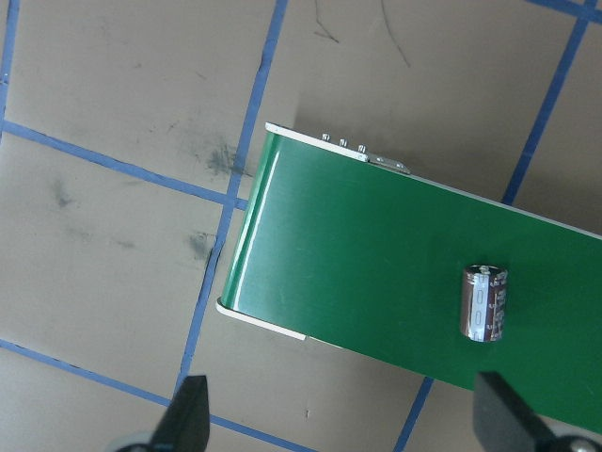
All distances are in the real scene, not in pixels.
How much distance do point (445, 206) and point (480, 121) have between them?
10.2 centimetres

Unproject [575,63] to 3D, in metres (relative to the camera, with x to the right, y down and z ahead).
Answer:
(0.224, -0.134, 0.360)

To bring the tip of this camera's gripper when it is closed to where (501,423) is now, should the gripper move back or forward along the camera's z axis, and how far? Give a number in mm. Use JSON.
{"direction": "back", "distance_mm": 36}

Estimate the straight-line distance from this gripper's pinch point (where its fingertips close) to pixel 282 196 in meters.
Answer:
0.199

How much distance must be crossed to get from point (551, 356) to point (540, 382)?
0.94 inches

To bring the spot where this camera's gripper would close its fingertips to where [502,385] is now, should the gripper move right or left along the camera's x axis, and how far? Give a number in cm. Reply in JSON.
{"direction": "right", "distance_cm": 4.9}

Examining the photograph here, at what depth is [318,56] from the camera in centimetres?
38.1

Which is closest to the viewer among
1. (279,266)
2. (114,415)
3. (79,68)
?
(279,266)

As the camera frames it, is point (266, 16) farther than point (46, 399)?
No

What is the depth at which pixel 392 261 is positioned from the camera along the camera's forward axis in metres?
0.341

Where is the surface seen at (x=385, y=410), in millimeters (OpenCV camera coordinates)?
(83, 191, 449)

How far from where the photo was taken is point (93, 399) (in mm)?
486

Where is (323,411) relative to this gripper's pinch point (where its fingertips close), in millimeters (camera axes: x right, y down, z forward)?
(7, 138, 297)

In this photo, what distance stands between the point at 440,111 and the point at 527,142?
0.260ft

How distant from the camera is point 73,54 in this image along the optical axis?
40.4 cm

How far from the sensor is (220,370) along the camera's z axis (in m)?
0.460

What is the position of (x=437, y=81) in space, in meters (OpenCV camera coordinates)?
(0.114, -0.124, 0.374)

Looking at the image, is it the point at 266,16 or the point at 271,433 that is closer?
the point at 266,16

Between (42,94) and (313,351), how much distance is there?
1.197ft

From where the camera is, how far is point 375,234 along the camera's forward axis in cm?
33.8

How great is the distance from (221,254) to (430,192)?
21.2 centimetres

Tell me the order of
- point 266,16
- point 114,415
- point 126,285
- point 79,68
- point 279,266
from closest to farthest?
point 279,266 < point 266,16 < point 79,68 < point 126,285 < point 114,415

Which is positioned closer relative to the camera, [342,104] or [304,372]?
[342,104]

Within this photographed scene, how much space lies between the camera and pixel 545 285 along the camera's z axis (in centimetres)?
33.2

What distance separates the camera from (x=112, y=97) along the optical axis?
409mm

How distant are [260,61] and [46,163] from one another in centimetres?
23.6

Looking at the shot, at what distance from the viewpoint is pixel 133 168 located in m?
0.422
